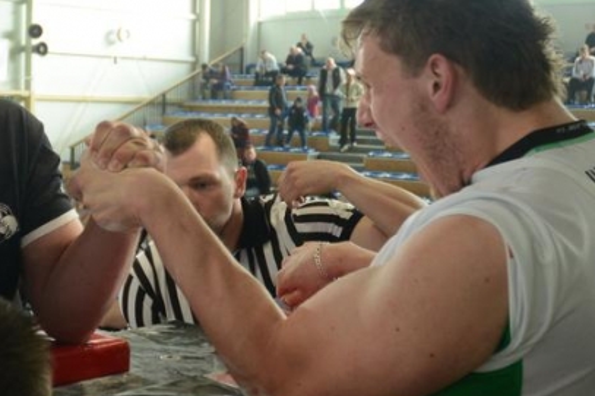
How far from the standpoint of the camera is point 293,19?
2363cm

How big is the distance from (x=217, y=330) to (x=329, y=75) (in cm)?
1802

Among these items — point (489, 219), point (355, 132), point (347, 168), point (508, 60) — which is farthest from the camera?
point (355, 132)

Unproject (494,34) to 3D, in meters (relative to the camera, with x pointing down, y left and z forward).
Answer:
(-0.26, -0.31, 1.48)

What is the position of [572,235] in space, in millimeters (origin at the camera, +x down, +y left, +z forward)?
(50, -374, 1302)

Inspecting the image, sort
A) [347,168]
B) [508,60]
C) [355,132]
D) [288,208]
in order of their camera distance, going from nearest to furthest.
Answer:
[508,60] < [347,168] < [288,208] < [355,132]

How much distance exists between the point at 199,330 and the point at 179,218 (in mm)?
704

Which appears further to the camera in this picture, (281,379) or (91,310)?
(91,310)

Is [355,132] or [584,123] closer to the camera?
[584,123]

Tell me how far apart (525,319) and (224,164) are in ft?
7.04

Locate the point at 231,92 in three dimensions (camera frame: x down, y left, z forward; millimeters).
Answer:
(-2652, 1663, 22427)

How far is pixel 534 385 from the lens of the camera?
51.3 inches

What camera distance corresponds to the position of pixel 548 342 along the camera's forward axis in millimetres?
1288

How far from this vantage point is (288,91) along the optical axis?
21.2 metres

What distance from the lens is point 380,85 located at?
5.09ft

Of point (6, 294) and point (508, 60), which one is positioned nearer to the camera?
point (508, 60)

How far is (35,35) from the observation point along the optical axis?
19.2 m

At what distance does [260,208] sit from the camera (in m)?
3.48

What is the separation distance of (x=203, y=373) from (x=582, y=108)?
55.4 ft

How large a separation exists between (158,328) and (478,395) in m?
1.01

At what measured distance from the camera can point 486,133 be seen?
150 centimetres

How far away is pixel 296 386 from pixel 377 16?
25.4 inches

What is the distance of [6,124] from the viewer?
78.4 inches
